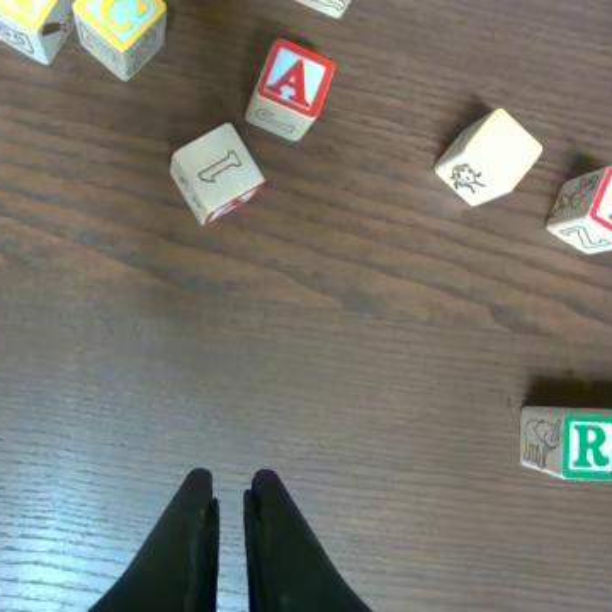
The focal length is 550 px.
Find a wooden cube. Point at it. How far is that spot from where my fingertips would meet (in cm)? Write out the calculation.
Where the fingertips would meet: pixel (221, 501), depth ≈ 9.5 cm
Wooden cube: pixel (296, 75), depth ≈ 24.3 cm
Ahead = object depth − fingertip depth = 24.3 − 9.5 = 14.8 cm
Right of the fingertips ≈ 3.1 cm
Down from the fingertips ≈ -13.5 cm
Total distance = √(ahead² + right² + down²) = √(14.8² + 3.1² + (-13.5)²) = 20.3 cm
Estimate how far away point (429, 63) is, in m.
0.285
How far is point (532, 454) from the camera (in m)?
0.271
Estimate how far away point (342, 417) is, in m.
0.269
